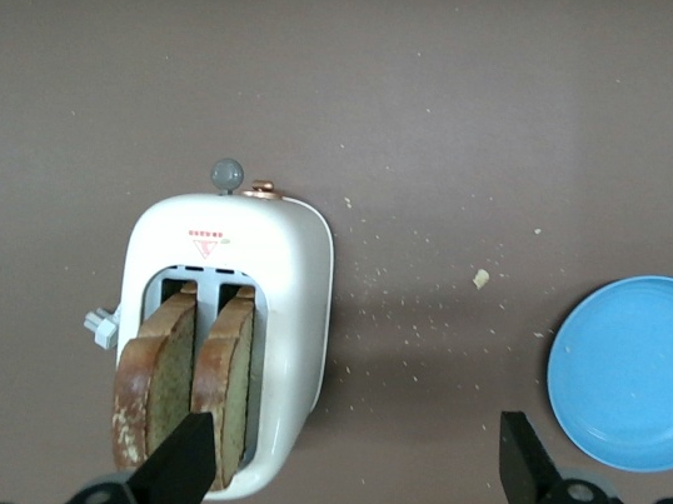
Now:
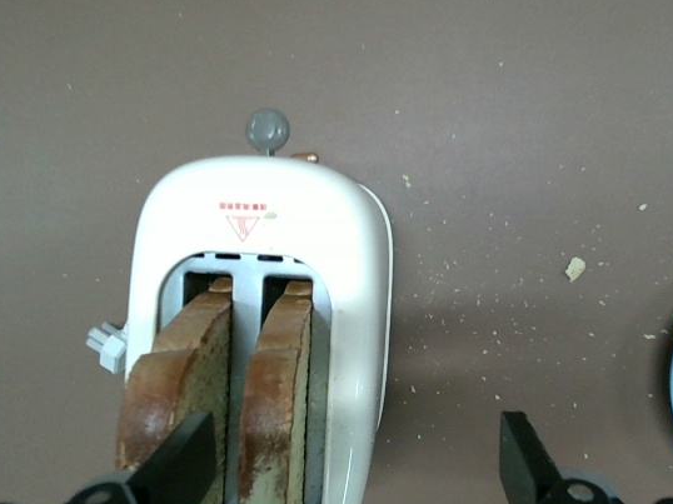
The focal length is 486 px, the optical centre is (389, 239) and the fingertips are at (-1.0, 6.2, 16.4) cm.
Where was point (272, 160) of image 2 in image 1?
[228, 200]
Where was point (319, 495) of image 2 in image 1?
[255, 441]
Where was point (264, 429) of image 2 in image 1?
[208, 389]
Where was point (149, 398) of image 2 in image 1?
[134, 367]
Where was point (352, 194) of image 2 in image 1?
[287, 227]
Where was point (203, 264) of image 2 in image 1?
[176, 273]
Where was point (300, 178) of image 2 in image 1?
[248, 214]
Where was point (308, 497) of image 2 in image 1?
[248, 442]
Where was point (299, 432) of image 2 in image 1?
[239, 395]
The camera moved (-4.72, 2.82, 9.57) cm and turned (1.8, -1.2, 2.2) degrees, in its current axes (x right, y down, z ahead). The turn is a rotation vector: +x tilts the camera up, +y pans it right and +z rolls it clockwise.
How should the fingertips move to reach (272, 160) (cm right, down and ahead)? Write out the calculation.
Match in image 1: (228, 200)
Lens distortion: small
Corrected for the turn = (228, 200) rotated by (-1.8, 1.2, -2.2) degrees = (238, 221)
Shift in y = 221 - 160 = 61 px
Pixels from centre = 221 - 239 = -18 px
Depth = (focal length * move down - pixels from centre * move ahead) / shift = (486 * 2.82 - (-18) * 9.57) / 61 = (1370.52 - (-172.26)) / 61 = 1542.78 / 61 = 25.3 cm
Right of the camera = (x - centre x) * depth / focal length = (272 - 389) * 25.3 / 486 = -6.1 cm
Down from the camera = (y - centre y) * depth / focal length = (160 - 239) * 25.3 / 486 = -4.1 cm
From the fingertips = (right, down, depth) - fingertips = (-6.1, -4.1, 25.3) - (-1.0, 6.2, 16.4) = (-5.1, -10.3, 8.9) cm
Would closing now pinch that exact spot? no
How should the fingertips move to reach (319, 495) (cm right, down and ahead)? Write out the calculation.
Match in image 1: (255, 441)
Lens distortion: small
Corrected for the turn = (255, 441) rotated by (-1.8, 1.2, -2.2) degrees = (272, 463)
Shift in x = 272 - 319 = -47 px
Pixels from centre = 272 - 389 = -117 px
Depth = (focal length * move right - pixels from centre * move ahead) / shift = (486 * (-4.72) - (-117) * 9.57) / (-47) = (-2293.92 - (-1119.69)) / (-47) = -1174.23 / (-47) = 25.0 cm
Right of the camera ~ -3.6 cm
Down from the camera ~ 13.4 cm
From the fingertips = (right, down, depth) - fingertips = (-3.6, 13.4, 25.0) - (-1.0, 6.2, 16.4) = (-2.6, 7.2, 8.6) cm
Would closing now pinch that exact spot? no
